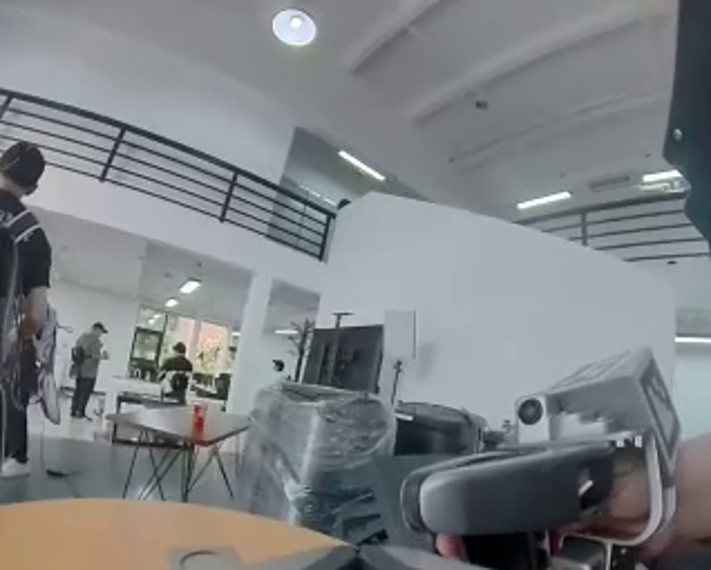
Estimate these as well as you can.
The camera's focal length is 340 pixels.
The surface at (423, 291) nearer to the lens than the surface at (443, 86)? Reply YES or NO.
YES
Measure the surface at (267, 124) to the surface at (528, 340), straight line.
5.83 meters
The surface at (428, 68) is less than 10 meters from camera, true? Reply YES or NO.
YES
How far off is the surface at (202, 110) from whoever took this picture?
5.51 meters
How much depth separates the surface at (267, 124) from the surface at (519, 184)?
2.61 meters
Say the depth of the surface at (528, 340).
2.92 meters
